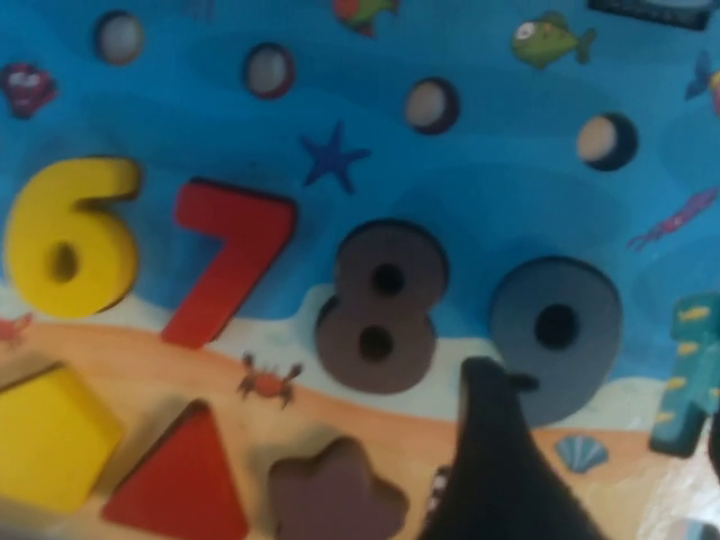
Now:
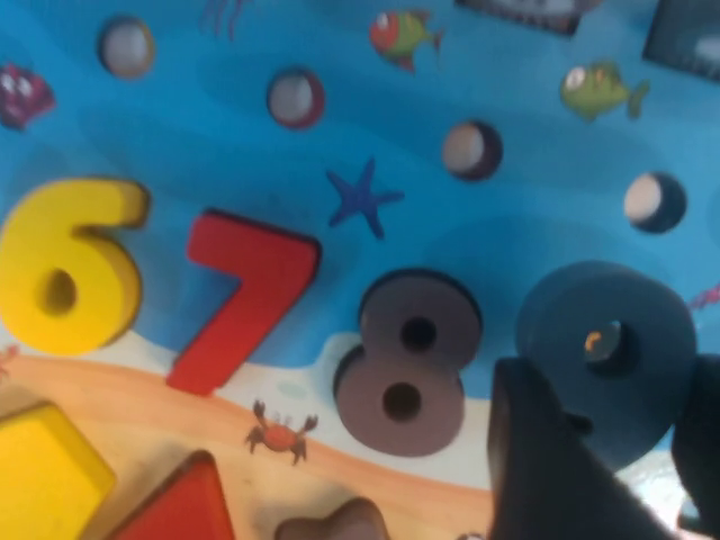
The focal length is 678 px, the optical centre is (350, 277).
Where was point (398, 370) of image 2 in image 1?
[372, 315]
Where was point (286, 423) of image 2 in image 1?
[274, 371]
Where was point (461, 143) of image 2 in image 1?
[424, 99]
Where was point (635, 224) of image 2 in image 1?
[589, 163]
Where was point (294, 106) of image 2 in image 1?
[269, 78]
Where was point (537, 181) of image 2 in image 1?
[492, 130]
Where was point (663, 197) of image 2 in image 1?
[617, 135]
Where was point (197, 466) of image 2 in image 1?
[197, 414]
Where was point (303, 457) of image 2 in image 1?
[290, 401]
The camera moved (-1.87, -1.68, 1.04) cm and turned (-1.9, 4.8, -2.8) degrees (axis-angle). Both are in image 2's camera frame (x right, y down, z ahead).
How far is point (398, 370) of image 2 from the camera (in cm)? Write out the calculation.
Same point in image 1: (372, 315)
Lens distortion: small
Corrected for the turn = (372, 315) rotated by (1.9, -4.8, 2.8) degrees = (314, 292)
Disparity in x = 314 - 398 = -84 px
Pixels from centre = 314 - 350 = -36 px
Depth = (focal length * move right - pixels from centre * move ahead) / disparity = (678 * (-1.87) - (-36) * 1.04) / (-84) = (-1267.86 - (-37.44)) / (-84) = -1230.42 / (-84) = 14.6 cm
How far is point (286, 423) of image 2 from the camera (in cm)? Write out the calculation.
Same point in image 1: (274, 371)
Lens distortion: small
Corrected for the turn = (274, 371) rotated by (1.9, -4.8, 2.8) degrees = (212, 344)
Disparity in y = 344 - 423 = -79 px
Pixels from centre = 344 - 277 = 67 px
Depth = (focal length * move down - pixels from centre * move ahead) / disparity = (678 * (-1.68) - 67 * 1.04) / (-79) = (-1139.04 - 69.68) / (-79) = -1208.72 / (-79) = 15.3 cm
